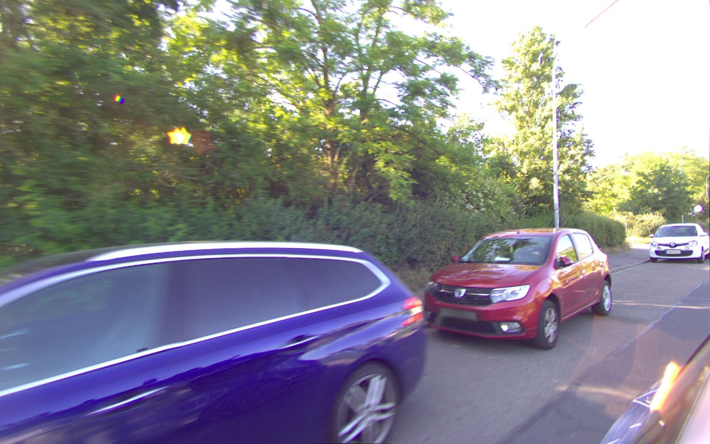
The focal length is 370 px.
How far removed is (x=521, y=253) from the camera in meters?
6.44

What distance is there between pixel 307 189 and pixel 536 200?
39.0ft

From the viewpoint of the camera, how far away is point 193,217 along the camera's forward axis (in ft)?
18.3

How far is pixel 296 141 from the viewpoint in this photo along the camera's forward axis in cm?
656

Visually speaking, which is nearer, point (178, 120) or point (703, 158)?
point (178, 120)

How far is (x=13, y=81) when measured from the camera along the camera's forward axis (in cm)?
348

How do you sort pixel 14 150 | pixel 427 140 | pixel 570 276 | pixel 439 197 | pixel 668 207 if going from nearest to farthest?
1. pixel 14 150
2. pixel 570 276
3. pixel 427 140
4. pixel 439 197
5. pixel 668 207

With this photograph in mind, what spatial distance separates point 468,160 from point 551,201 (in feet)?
28.4

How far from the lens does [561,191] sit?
49.5 feet

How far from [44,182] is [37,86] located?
128 centimetres

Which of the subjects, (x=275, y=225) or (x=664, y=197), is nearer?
(x=275, y=225)

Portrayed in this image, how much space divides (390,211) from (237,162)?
4683mm

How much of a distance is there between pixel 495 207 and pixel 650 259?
8826 millimetres

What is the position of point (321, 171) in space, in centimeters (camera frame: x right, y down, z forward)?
(-61, -94, 780)

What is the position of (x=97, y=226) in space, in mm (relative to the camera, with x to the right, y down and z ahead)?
(-3288, 107, 4777)

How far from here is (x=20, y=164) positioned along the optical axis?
454 centimetres

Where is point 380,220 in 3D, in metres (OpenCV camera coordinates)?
(0.70, 0.07, 8.39)

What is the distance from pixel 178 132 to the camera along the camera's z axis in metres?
5.52

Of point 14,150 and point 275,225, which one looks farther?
point 275,225

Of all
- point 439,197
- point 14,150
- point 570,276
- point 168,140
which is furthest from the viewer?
point 439,197

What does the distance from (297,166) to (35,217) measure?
3885 mm

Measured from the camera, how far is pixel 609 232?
60.5ft

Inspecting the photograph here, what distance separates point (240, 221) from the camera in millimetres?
6708
